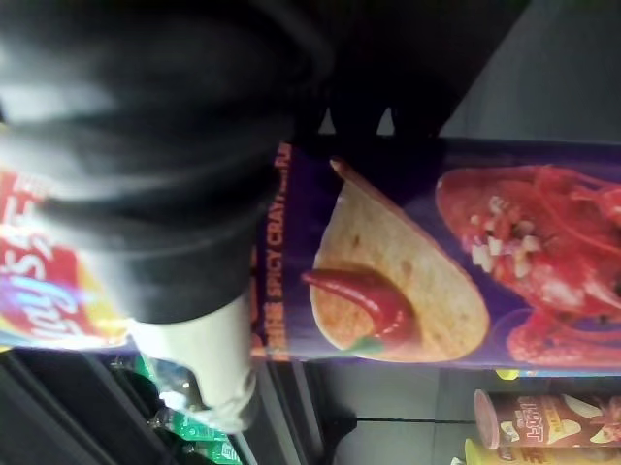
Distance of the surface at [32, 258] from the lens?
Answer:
~7.1 cm.
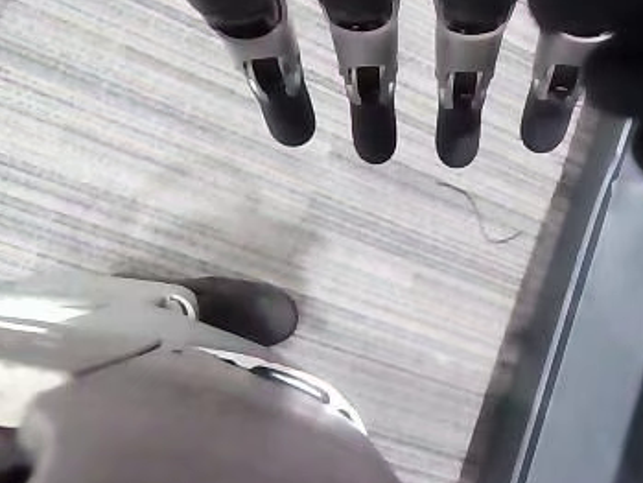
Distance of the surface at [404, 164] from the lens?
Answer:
~59.1 cm.
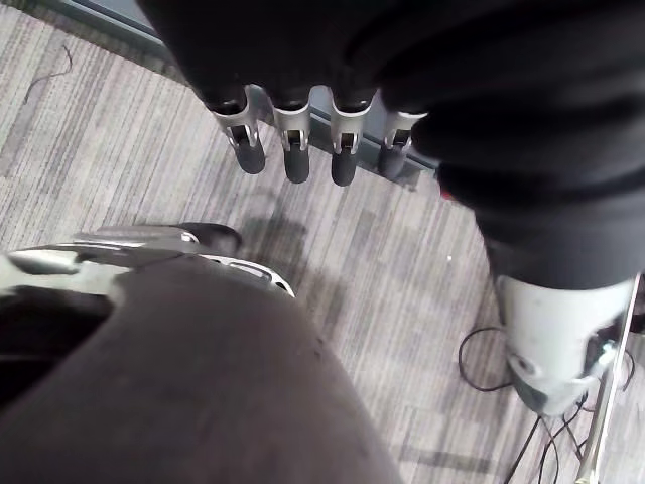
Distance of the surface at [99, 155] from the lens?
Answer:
~49.3 cm.
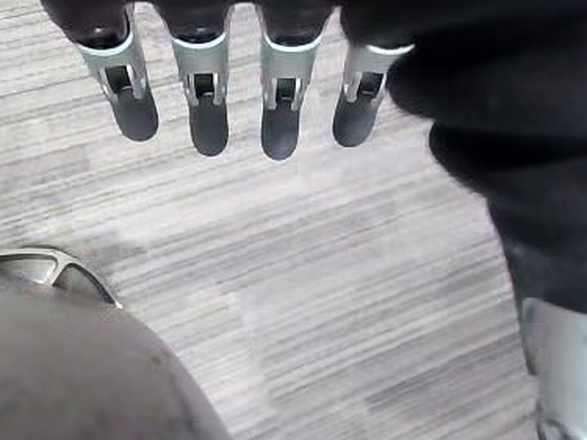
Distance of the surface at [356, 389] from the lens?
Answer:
~61.8 cm.
